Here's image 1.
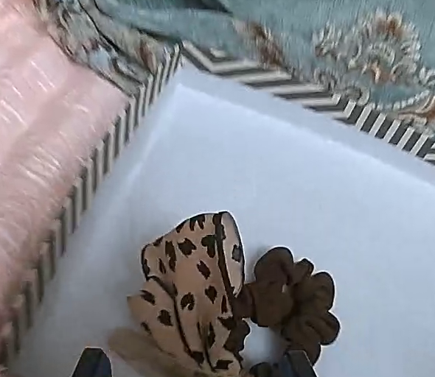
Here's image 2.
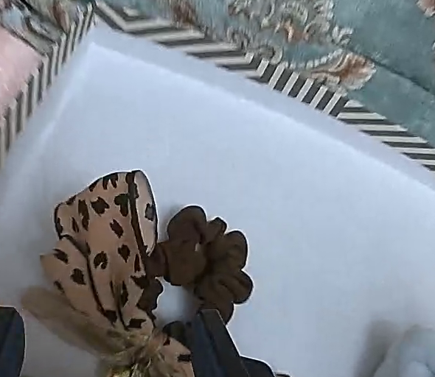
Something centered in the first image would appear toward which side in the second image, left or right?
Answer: left
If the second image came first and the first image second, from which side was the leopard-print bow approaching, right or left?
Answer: left
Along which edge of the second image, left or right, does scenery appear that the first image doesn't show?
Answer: right
